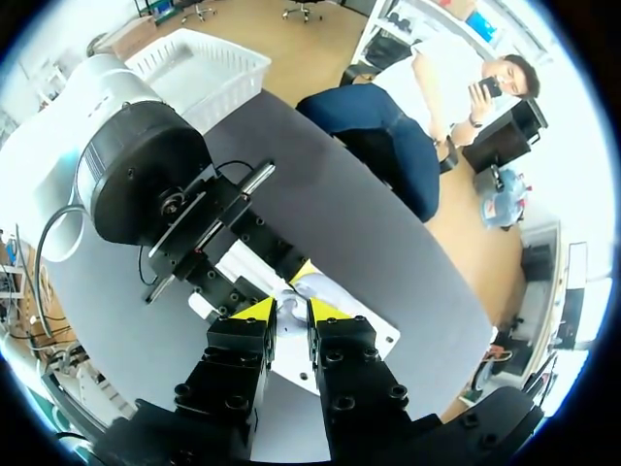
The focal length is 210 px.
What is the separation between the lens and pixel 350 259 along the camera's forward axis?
0.973ft

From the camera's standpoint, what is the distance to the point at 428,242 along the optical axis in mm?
324

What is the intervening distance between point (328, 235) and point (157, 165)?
0.26 m

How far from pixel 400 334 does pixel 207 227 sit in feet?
1.11

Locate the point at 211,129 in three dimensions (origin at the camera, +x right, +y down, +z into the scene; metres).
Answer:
(-0.151, -0.166, 0.302)

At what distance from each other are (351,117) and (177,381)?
0.86 meters

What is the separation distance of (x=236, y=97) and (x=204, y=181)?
26.4cm

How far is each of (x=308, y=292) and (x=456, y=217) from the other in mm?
1656

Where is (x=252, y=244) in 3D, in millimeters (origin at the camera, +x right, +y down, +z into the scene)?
(-29, 11, 128)

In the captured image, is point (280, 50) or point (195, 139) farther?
point (280, 50)

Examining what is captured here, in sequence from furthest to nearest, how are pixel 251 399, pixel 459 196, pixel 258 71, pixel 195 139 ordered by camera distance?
1. pixel 459 196
2. pixel 258 71
3. pixel 195 139
4. pixel 251 399

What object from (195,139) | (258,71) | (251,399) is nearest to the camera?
(251,399)

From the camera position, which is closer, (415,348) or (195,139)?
(195,139)

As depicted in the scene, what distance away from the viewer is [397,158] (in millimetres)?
670

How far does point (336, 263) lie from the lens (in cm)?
29.3

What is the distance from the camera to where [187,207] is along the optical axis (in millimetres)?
110

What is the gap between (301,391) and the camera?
0.25 metres

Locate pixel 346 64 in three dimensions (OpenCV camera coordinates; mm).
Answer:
(432, -1471, 1402)

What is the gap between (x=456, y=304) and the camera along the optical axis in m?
0.31

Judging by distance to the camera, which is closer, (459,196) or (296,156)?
(296,156)

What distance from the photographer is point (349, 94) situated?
0.62 meters

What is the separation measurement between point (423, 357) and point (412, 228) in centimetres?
25.7

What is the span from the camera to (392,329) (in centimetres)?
27.9
